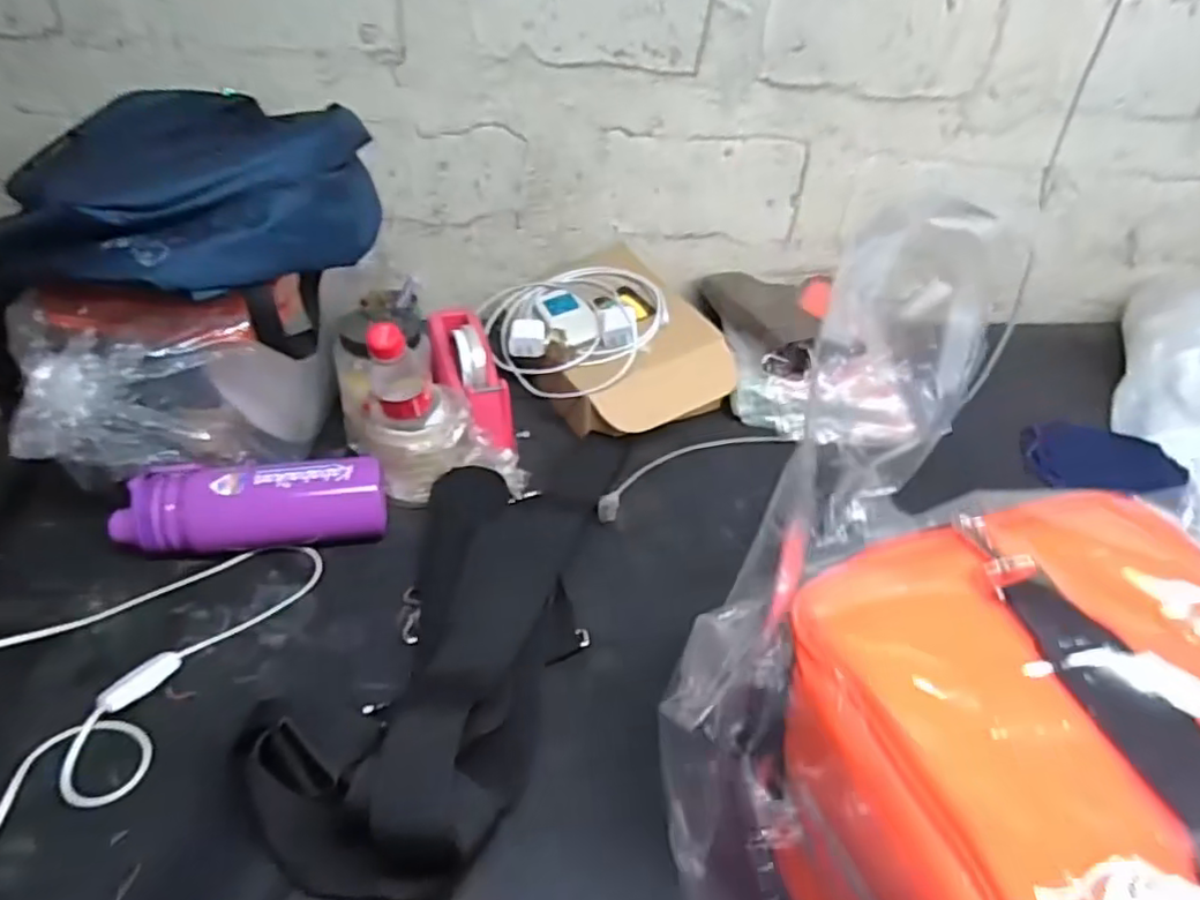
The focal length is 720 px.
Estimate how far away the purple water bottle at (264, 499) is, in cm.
69.2
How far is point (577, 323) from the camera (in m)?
0.93
